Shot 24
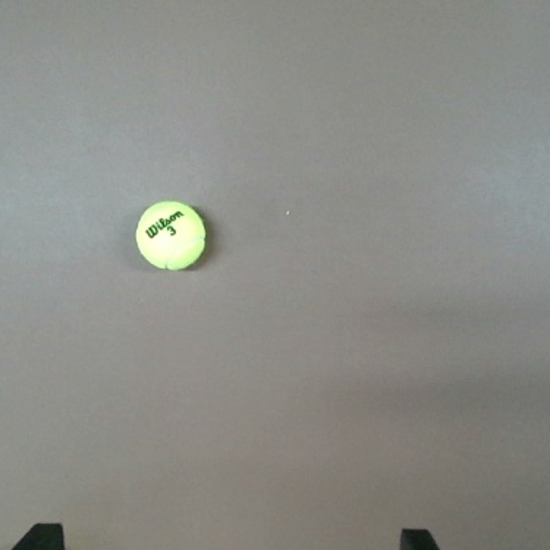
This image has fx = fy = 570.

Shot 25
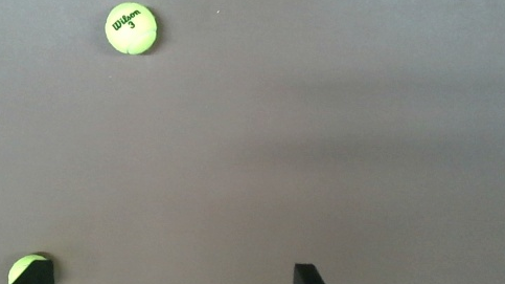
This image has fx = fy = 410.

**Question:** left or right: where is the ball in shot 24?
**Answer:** left

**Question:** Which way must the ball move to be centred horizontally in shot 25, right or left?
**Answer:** right

